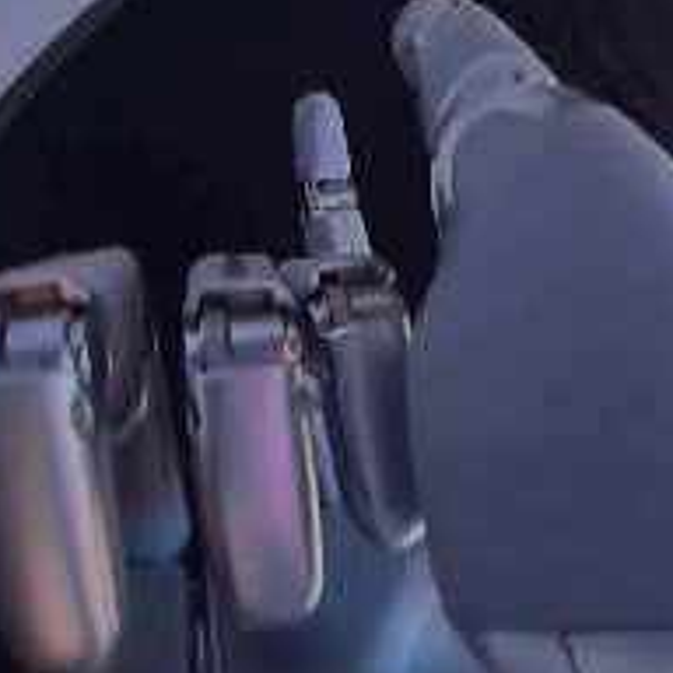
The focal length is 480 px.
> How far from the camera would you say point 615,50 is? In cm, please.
About 79.9 cm.
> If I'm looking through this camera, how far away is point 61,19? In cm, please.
Approximately 19.0 cm.
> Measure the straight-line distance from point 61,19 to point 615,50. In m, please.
About 1.021 m, straight-line.
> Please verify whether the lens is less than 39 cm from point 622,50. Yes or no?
no
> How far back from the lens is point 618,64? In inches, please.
Around 31.4 in.
